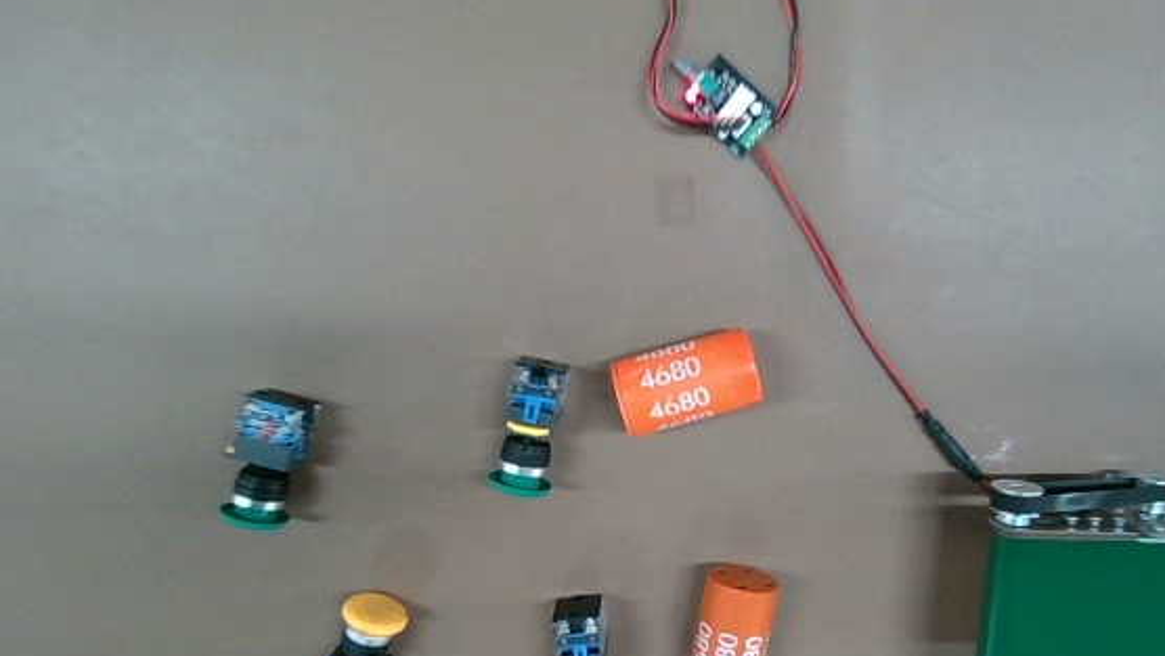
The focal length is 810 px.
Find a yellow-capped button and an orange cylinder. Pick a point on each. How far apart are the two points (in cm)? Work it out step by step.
Yellow-capped button: at (374, 615), depth ≈ 49.3 cm
Orange cylinder: at (738, 610), depth ≈ 48.5 cm
Gap across the image ≈ 22.2 cm
Depth gap = 49.3 − 48.5 = 0.8 cm
Total distance = √(gap across the image² + depth gap²) = √(22.2² + 0.8²) = 22.2 cm
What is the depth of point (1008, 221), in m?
0.490
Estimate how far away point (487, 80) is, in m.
0.459
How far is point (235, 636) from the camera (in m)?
0.512
